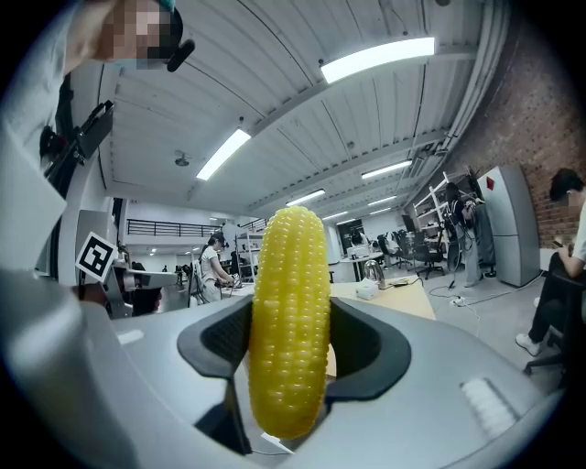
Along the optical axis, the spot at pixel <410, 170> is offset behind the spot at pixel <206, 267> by 1.69 meters.
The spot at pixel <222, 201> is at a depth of 3.67 meters.
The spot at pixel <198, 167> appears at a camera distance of 2.11 meters.
